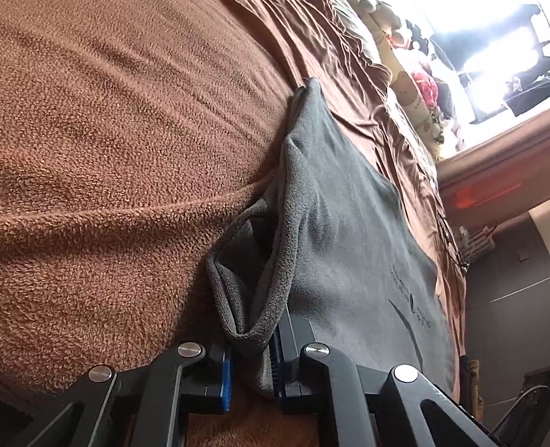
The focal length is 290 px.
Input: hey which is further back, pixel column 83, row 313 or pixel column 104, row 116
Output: pixel column 104, row 116
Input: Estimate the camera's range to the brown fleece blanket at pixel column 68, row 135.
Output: about 8.6 cm
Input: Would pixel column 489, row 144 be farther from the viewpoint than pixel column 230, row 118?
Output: yep
